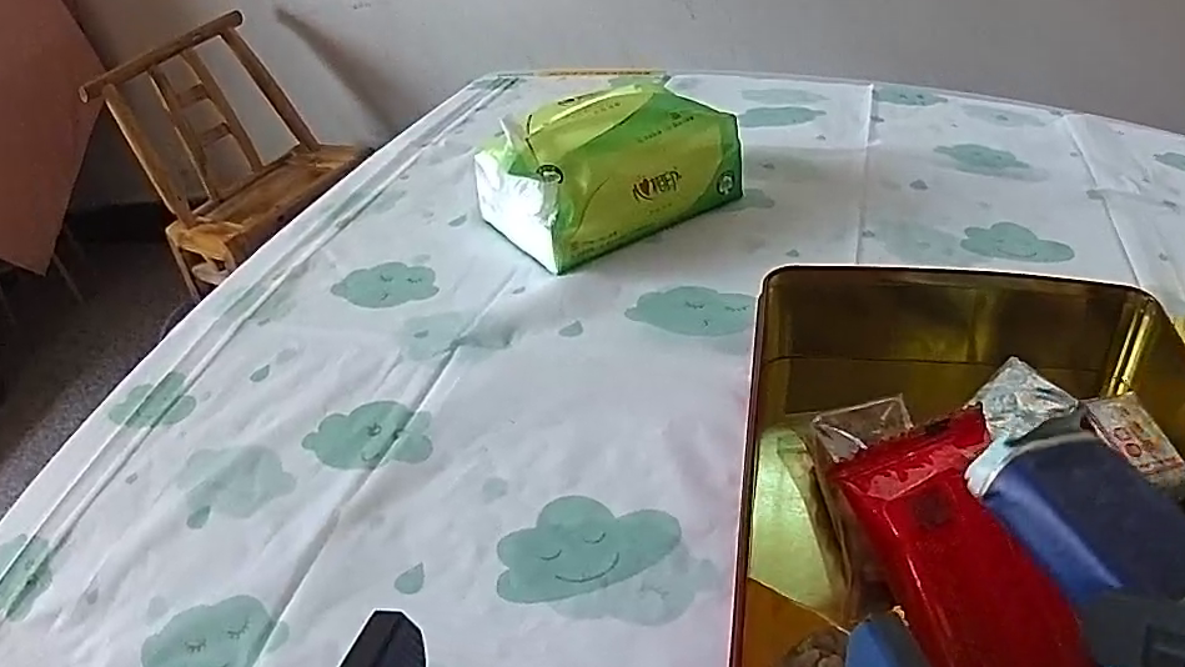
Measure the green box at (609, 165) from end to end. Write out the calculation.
Real size ~ 15.4 cm
Endpoints: (484, 218), (731, 115)
Size in the image = sqrt((731 - 484)**2 + (218 - 115)**2) = 268 px
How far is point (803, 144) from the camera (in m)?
0.503
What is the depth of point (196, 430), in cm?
34.4
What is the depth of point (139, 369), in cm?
39.0
